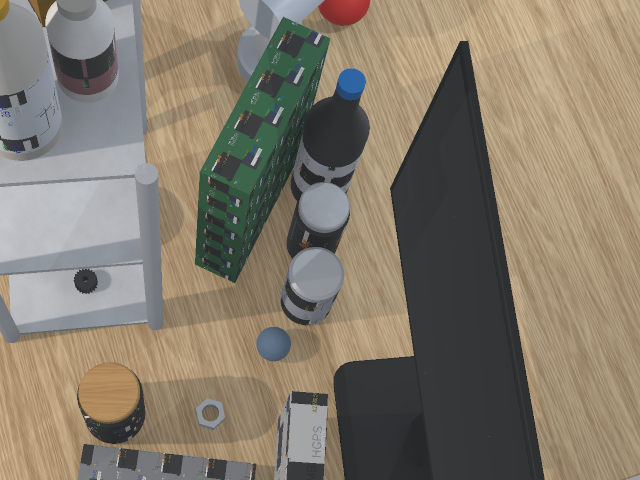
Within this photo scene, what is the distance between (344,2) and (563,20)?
0.334 meters

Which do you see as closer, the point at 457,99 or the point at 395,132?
the point at 457,99

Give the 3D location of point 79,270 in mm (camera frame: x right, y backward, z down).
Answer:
(-296, -1410, 38)

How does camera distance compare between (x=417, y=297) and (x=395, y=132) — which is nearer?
(x=417, y=297)

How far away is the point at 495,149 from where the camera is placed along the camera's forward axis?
1561mm

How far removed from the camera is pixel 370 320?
146.0 centimetres

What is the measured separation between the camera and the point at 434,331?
122.5 cm

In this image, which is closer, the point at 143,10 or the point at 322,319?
the point at 322,319

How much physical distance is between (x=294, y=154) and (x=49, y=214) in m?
0.361

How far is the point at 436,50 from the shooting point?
1601mm

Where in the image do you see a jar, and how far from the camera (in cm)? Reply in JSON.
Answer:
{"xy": [111, 402], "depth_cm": 124.9}

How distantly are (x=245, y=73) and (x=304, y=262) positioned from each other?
320 millimetres

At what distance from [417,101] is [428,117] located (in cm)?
39.0

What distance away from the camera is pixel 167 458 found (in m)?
1.346

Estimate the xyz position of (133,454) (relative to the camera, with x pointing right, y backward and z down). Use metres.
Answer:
(-0.219, -1.343, 0.252)

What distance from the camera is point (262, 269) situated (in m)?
1.465

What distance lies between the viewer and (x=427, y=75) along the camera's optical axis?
1586 mm

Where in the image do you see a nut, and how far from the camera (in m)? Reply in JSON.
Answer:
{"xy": [210, 423], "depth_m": 1.376}

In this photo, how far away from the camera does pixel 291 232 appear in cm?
141.6
